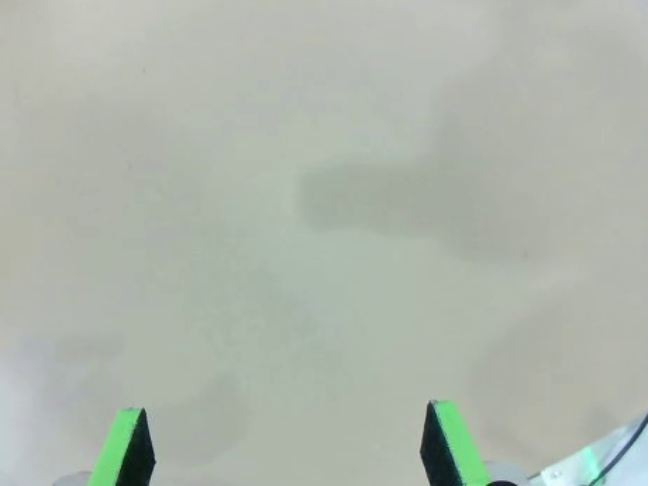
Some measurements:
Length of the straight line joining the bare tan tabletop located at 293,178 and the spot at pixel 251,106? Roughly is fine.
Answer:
about 48 mm
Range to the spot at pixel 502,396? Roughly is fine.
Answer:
about 310 mm
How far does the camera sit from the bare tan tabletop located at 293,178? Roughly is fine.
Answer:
about 293 mm
